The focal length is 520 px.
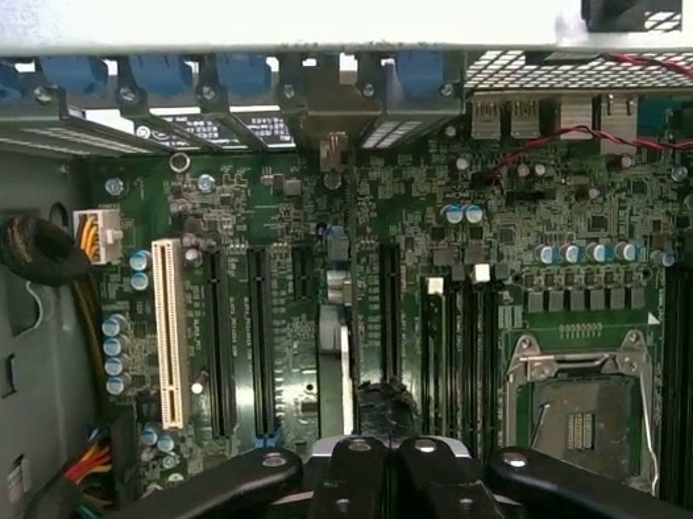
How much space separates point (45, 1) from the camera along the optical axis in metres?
0.088

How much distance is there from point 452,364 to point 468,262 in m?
0.050

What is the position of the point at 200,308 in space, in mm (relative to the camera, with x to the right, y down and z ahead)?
(-68, 23, 245)

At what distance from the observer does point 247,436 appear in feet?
0.831

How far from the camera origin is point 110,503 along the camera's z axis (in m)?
0.229

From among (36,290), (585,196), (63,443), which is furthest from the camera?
(585,196)

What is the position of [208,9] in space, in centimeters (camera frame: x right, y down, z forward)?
(-2.4, -4.4, 8.9)

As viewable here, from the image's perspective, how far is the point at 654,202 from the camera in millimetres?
250

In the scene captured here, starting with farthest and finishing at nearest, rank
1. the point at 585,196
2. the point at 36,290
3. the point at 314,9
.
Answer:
the point at 585,196 > the point at 36,290 > the point at 314,9

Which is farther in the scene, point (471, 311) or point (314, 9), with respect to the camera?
point (471, 311)

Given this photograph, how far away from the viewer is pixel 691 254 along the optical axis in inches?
9.60

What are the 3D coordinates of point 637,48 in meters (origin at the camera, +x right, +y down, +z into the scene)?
(0.055, -0.040, 0.095)

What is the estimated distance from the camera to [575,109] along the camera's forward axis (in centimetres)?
21.5

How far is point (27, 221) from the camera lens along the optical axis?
0.599 ft

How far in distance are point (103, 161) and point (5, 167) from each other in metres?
0.053

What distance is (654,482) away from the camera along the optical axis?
26.2 cm

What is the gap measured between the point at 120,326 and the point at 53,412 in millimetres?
44

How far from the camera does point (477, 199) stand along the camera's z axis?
0.807 ft

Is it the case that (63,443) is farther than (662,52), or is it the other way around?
(63,443)

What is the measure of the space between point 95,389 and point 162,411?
4.1 centimetres

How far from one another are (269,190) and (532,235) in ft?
0.420

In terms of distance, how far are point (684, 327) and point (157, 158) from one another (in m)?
0.269

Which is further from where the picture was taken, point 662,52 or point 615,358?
point 615,358
